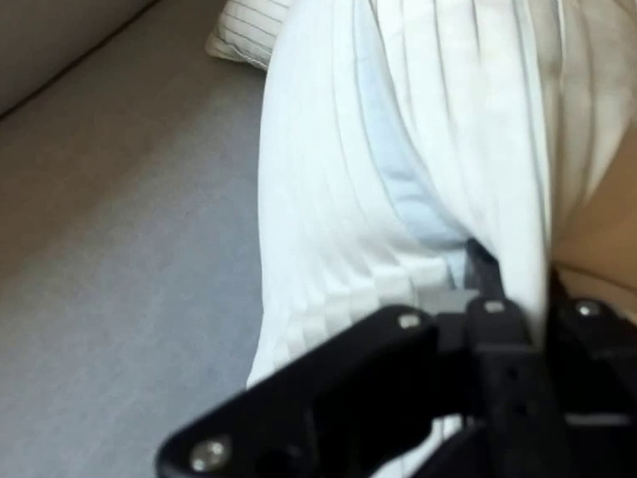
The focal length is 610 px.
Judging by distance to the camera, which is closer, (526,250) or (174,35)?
(526,250)

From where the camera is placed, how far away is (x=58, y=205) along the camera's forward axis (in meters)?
0.580

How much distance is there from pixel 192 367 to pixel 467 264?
0.435 meters

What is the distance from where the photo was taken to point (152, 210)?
0.577 m

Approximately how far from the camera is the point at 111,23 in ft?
1.965

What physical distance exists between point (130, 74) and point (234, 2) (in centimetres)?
13.3

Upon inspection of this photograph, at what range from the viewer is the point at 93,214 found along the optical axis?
577 mm

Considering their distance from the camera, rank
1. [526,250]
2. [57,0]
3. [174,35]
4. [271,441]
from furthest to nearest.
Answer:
1. [174,35]
2. [57,0]
3. [526,250]
4. [271,441]

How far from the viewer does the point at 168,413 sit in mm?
538

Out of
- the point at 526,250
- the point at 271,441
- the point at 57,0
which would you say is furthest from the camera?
the point at 57,0

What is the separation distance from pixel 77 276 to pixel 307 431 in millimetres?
515

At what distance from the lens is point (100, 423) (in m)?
0.537

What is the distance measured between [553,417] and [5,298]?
56.5 centimetres

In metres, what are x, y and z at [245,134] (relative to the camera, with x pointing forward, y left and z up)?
(0.593, 0.069, 0.101)

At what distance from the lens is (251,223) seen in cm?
57.4

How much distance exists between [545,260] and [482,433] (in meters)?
0.059

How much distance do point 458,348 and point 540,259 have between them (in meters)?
0.041

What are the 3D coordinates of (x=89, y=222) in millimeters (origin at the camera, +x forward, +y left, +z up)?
(576, 205, 15)

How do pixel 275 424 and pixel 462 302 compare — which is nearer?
pixel 275 424

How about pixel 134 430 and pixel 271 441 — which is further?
pixel 134 430

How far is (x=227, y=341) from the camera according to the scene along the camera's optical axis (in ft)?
1.805

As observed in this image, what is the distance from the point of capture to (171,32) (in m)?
0.616

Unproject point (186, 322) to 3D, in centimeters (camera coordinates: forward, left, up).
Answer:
(55.4, 11.5, -7.3)
